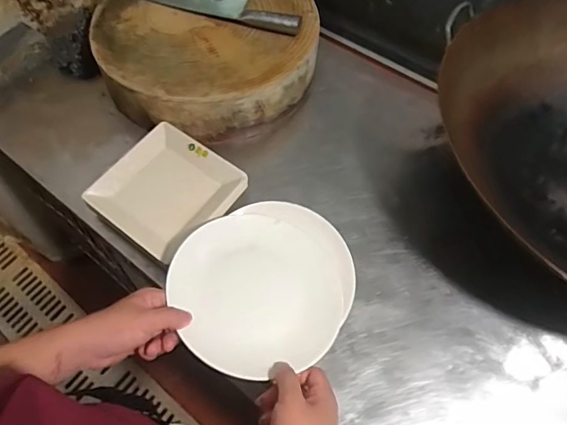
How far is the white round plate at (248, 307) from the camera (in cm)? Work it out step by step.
Edges: (164, 291), (355, 291)
Actual size ≈ 24.5 cm
Size in pixels = 355 − 164 = 191 px
Focal length ≈ 460 px
Distance = focal length × actual size ÷ size in pixels = 460 × 24.5 ÷ 191 = 59.0 cm
